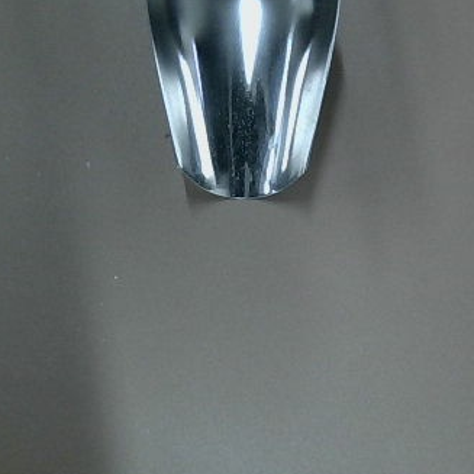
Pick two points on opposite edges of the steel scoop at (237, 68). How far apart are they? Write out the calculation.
Physical size ≈ 8.7 cm
Edge pixels: (158, 68), (328, 68)
Size in the image = 328 - 158 = 170 px
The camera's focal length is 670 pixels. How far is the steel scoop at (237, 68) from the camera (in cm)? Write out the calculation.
Distance from the camera = focal length · physical size / size in the image = 670 · 8.7 / 170 = 34.3 cm
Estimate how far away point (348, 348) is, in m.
0.376
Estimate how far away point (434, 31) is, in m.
0.374
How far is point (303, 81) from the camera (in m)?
0.345
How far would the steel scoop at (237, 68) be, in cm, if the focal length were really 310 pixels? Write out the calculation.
Distance from the camera = focal length · physical size / size in the image = 310 · 8.7 / 170 = 15.9 cm
